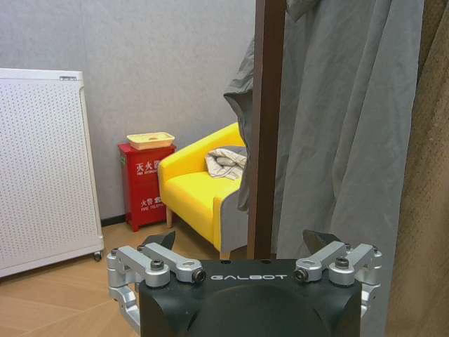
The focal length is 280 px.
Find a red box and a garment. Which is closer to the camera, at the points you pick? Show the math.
Red box: pixel (144, 206), depth: about 188.6 cm
Garment: pixel (349, 69), depth: about 33.0 cm
Comparison: 33.0 < 188.6
Closer to the camera: garment
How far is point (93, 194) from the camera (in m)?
1.513
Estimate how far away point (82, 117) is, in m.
1.394
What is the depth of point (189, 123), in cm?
217.3
